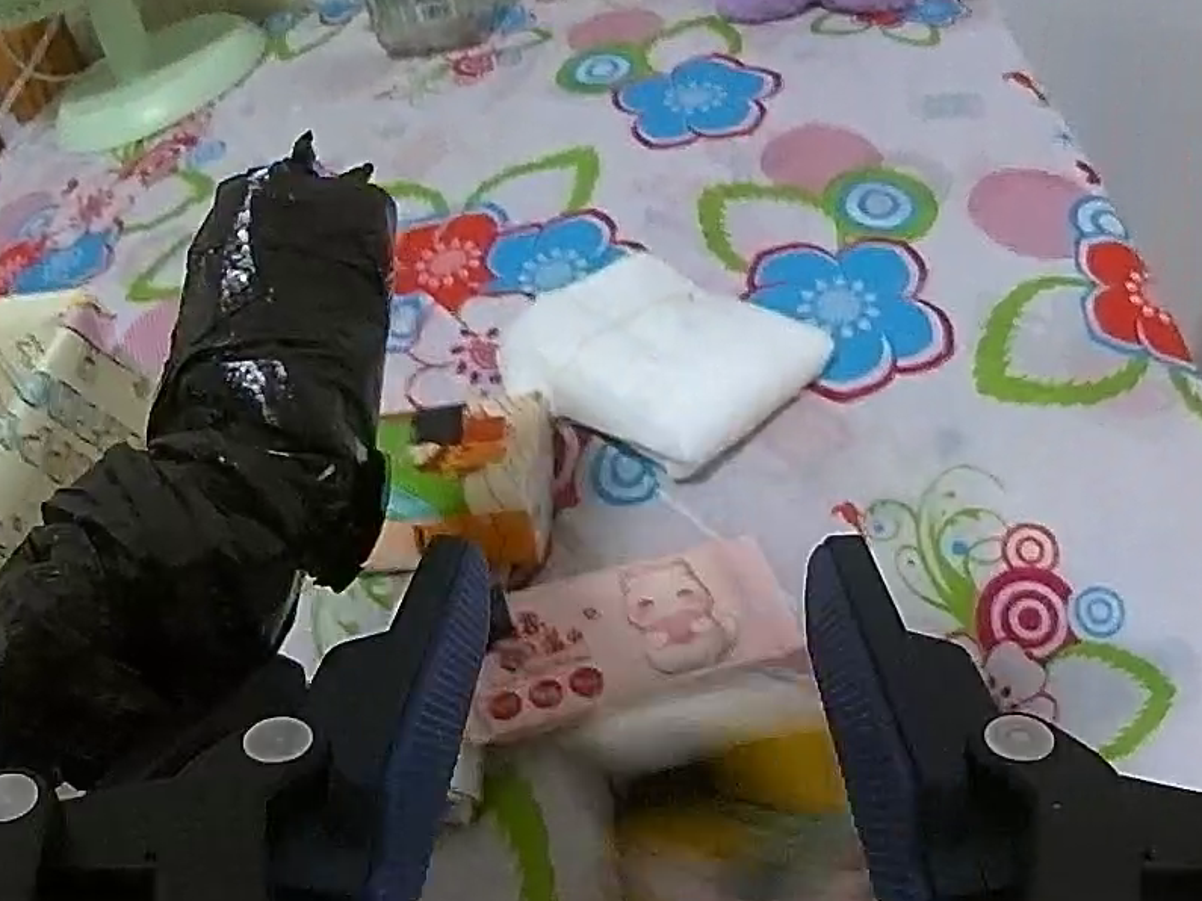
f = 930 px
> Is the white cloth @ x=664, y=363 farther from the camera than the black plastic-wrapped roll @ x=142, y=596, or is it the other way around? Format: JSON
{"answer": "white cloth"}
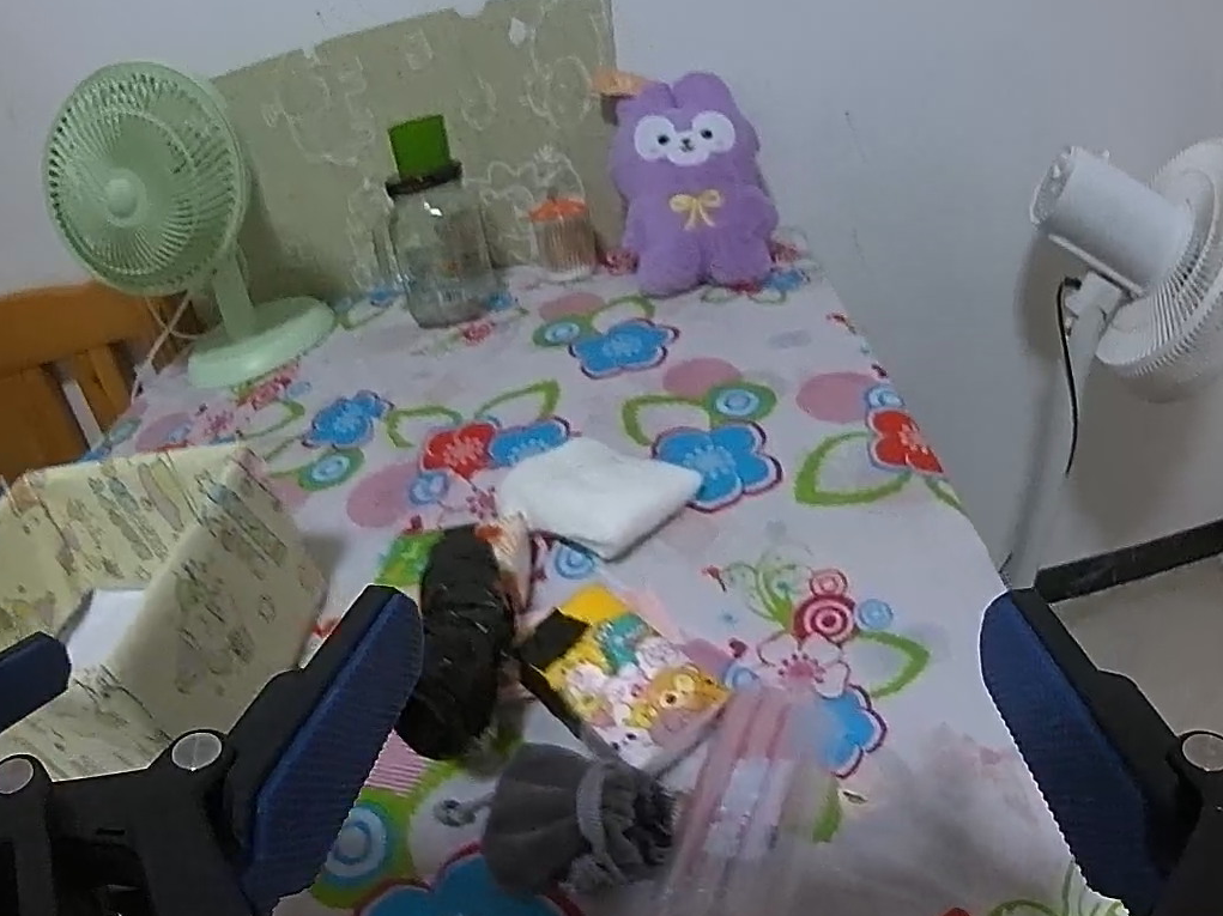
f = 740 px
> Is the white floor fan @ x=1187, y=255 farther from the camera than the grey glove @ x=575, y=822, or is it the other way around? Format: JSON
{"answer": "white floor fan"}
